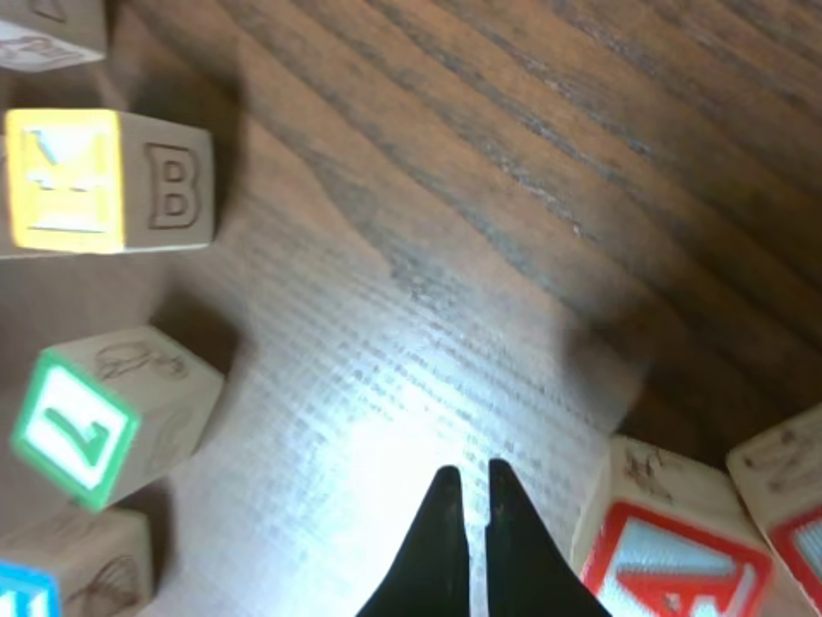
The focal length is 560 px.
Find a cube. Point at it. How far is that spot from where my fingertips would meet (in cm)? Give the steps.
Where the fingertips would meet: pixel (455, 510), depth ~ 9.5 cm
Cube: pixel (122, 396), depth ~ 12.6 cm
Ahead = object depth - fingertip depth = 12.6 - 9.5 = 3.1 cm
Right of the fingertips ~ -7.6 cm
Down from the fingertips ~ -1.4 cm
Distance = sqrt(ahead**2 + right**2 + down**2) = sqrt(3.1**2 + (-7.6)**2 + (-1.4)**2) = 8.3 cm
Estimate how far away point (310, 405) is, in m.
0.146
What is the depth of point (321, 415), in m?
0.146
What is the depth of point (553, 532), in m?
0.134
